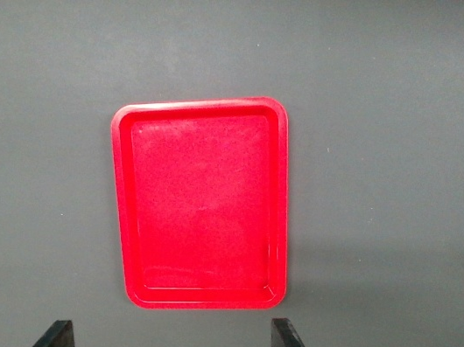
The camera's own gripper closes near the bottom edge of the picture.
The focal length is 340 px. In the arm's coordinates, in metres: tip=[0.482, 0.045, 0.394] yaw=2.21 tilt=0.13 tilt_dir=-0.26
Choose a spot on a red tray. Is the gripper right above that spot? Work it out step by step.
Red tray: pixel (201, 165)
Going straight down, the gripper lands at: (214, 209)
Gap right in the picture ≈ -0.021 m
Gap up in the picture ≈ 0.071 m
Picture right, in the arm's axes = (cos(yaw), sin(yaw)) = (cos(2.21), sin(2.21)) = (-0.597, 0.803)
Picture up, in the arm's axes = (-sin(yaw), cos(yaw)) = (-0.803, -0.597)
Move = gap right × picture right + gap up × picture up = -0.021 × (-0.597, 0.803) + 0.071 × (-0.803, -0.597) = (-0.044, -0.059) m
New position = tip + move = (0.482, 0.045) + (-0.044, -0.059) = (0.438, -0.014) m
Distance to move = √((-0.044)² + (-0.059)²) = 0.074 m
Lined up (within 0.02 m)? 0.074 ≥ 0.02, so no
